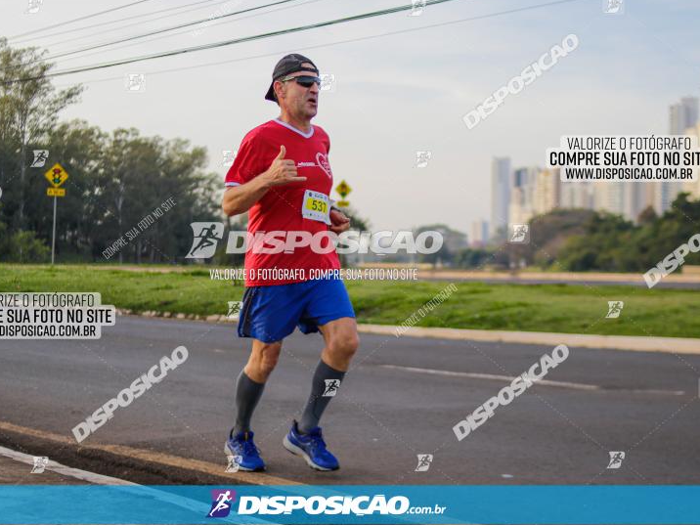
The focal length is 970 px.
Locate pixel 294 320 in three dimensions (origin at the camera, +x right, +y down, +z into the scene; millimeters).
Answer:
(-295, 307, 5144)

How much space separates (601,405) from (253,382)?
411 cm

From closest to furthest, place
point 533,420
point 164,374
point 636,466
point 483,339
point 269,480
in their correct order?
1. point 269,480
2. point 636,466
3. point 533,420
4. point 164,374
5. point 483,339

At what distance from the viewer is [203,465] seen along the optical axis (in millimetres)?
5235

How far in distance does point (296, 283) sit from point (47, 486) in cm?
159

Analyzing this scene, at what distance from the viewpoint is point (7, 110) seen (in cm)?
1951

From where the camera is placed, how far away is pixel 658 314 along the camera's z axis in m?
17.4

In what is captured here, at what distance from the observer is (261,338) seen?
5124mm

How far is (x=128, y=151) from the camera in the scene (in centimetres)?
2546

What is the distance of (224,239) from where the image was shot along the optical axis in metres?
27.0

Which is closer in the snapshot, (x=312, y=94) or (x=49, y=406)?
(x=312, y=94)

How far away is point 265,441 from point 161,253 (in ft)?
72.9

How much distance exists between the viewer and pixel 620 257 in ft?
137

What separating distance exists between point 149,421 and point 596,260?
124 ft

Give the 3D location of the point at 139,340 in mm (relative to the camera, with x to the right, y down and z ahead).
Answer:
(-3054, 1134, 13931)

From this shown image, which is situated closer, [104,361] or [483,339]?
[104,361]

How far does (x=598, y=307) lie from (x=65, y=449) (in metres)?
14.6

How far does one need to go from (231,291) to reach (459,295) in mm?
5482

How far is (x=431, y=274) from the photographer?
48.4m

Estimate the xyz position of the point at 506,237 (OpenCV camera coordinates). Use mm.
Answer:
(2343, -380, 14493)

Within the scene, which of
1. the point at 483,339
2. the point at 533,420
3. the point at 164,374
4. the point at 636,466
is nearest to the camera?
the point at 636,466

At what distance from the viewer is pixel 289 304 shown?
201 inches

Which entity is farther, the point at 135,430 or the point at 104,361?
the point at 104,361
